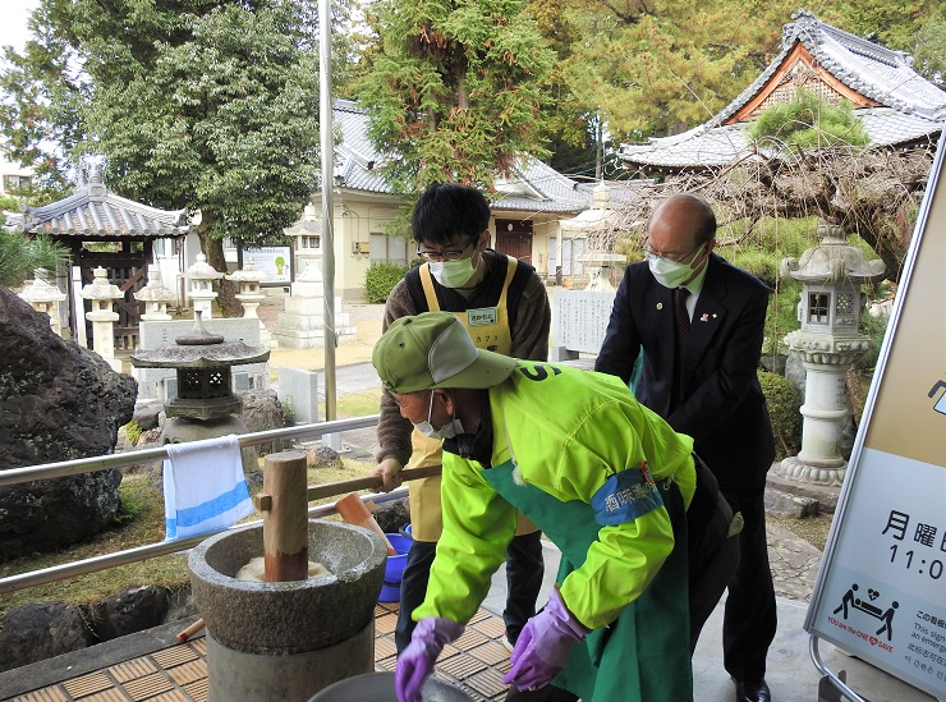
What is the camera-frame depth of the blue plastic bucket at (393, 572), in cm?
382.4
